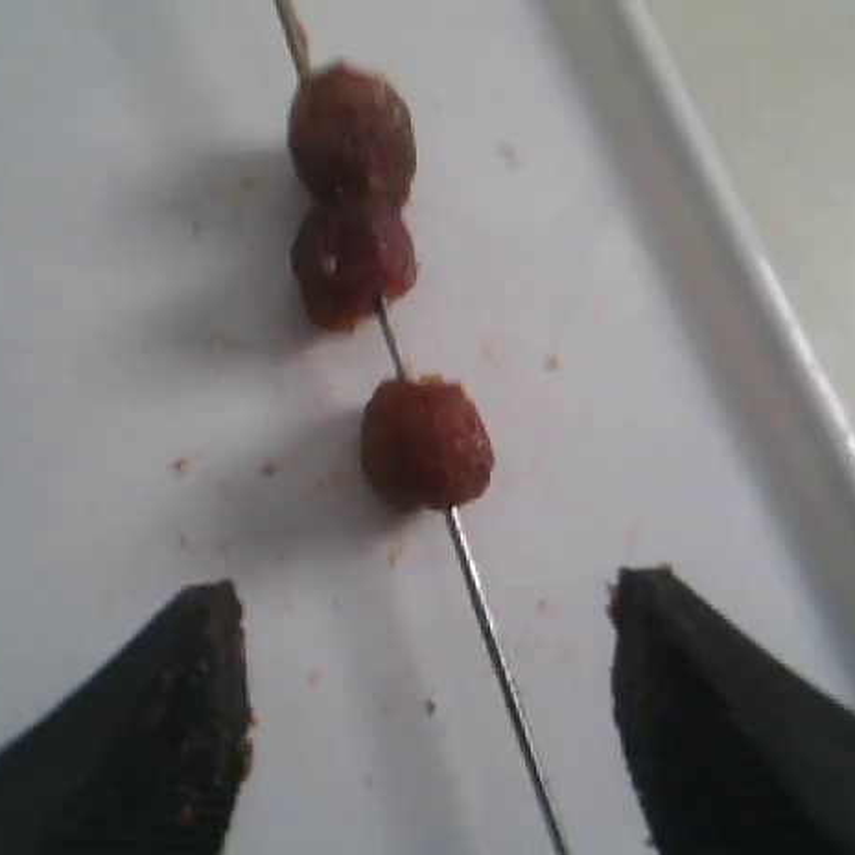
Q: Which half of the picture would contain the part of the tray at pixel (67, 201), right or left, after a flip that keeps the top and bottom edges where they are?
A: Right
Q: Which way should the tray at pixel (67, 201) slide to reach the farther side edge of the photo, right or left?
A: Right
